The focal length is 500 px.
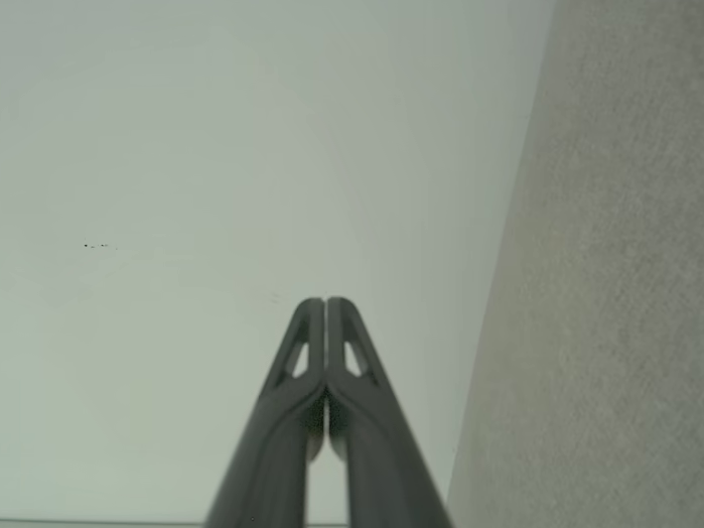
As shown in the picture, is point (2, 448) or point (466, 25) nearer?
point (466, 25)

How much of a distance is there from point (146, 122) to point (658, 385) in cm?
52.7

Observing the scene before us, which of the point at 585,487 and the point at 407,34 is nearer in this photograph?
the point at 585,487

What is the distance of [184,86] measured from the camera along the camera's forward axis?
0.525 m

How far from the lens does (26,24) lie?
484mm

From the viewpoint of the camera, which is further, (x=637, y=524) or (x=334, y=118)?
(x=334, y=118)

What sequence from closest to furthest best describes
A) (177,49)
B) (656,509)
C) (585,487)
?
(656,509) → (585,487) → (177,49)

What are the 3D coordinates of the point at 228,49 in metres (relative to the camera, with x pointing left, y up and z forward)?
(0.130, 0.225, 0.515)

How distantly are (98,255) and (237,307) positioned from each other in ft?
0.605

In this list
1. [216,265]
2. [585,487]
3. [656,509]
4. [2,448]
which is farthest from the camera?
[2,448]

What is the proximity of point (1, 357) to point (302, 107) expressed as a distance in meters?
0.531

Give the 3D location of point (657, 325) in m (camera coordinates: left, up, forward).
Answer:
(-0.123, -0.025, 0.202)

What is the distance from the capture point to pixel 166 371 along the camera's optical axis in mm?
672

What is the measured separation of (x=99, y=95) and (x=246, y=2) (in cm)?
18.6

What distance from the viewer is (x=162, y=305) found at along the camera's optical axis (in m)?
0.630

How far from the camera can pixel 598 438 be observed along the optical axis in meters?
0.241

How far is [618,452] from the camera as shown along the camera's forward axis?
0.225 metres

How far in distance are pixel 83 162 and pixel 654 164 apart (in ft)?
1.810

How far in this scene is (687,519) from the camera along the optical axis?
0.183 meters

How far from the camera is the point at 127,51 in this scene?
0.505m

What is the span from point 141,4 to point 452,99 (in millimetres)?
339

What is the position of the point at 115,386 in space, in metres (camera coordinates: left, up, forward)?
(0.339, -0.175, 0.674)

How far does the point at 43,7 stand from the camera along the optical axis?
481 millimetres
